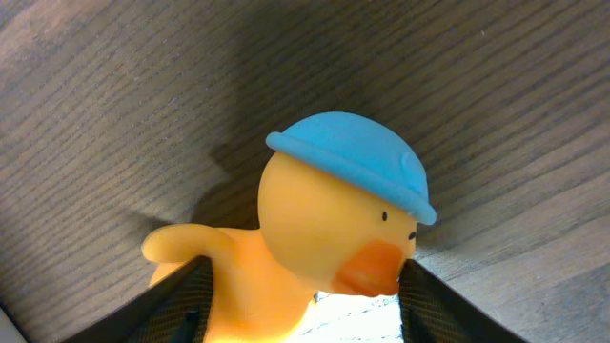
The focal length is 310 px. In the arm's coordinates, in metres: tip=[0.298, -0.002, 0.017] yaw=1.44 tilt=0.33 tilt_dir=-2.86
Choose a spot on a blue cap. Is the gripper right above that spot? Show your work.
Blue cap: at (337, 141)
Going straight down, the gripper lands at: (301, 283)
Error right in the picture ≈ 0.010 m
Error up in the picture ≈ 0.044 m
Picture right, in the arm's axes = (cos(yaw), sin(yaw)) = (cos(1.44), sin(1.44)) = (0.130, 0.991)
Picture up, in the arm's axes = (-sin(yaw), cos(yaw)) = (-0.991, 0.130)
Move = error right × picture right + error up × picture up = 0.010 × (0.130, 0.991) + 0.044 × (-0.991, 0.130) = (-0.042, 0.016) m
New position = tip + move = (0.298, -0.002) + (-0.042, 0.016) = (0.256, 0.014) m
Distance to move = √((-0.042)² + 0.016²) = 0.045 m
Lined up (within 0.02 m)? 0.045 ≥ 0.02, so no
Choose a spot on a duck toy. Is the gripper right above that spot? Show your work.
Duck toy: at (344, 206)
Going straight down, the gripper lands at: (301, 283)
Error right in the picture ≈ 0.012 m
Error up in the picture ≈ 0.028 m
Picture right, in the arm's axes = (cos(yaw), sin(yaw)) = (cos(1.44), sin(1.44)) = (0.130, 0.991)
Picture up, in the arm's axes = (-sin(yaw), cos(yaw)) = (-0.991, 0.130)
Move = error right × picture right + error up × picture up = 0.012 × (0.130, 0.991) + 0.028 × (-0.991, 0.130) = (-0.026, 0.016) m
New position = tip + move = (0.298, -0.002) + (-0.026, 0.016) = (0.272, 0.014) m
Distance to move = √((-0.026)² + 0.016²) = 0.031 m
Lined up (within 0.02 m)? 0.031 ≥ 0.02, so no
